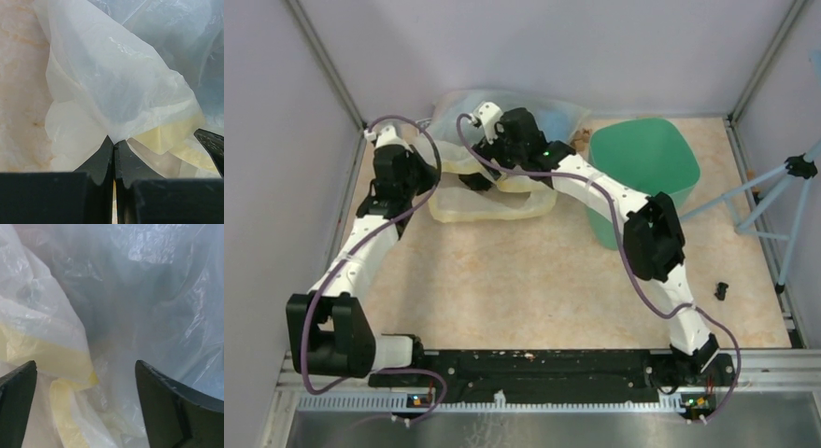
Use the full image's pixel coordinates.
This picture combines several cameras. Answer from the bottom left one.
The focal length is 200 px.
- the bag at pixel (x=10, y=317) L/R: Left
